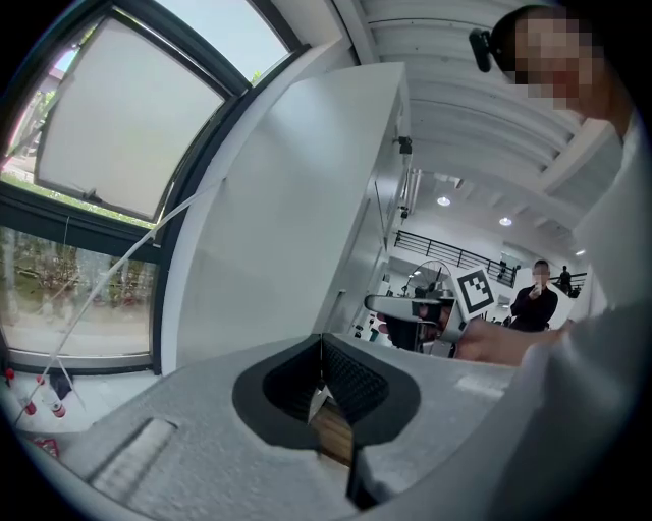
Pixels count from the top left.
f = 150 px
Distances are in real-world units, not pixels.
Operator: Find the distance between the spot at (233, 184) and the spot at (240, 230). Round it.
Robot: 0.15 m.
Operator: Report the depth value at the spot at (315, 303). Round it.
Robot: 0.19 m.
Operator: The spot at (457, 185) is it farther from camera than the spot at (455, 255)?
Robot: No.
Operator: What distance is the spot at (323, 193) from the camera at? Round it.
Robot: 0.21 m.
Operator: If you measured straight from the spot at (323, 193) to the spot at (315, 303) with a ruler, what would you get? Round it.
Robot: 0.15 m.
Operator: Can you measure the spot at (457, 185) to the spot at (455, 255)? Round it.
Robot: 2.53 m.
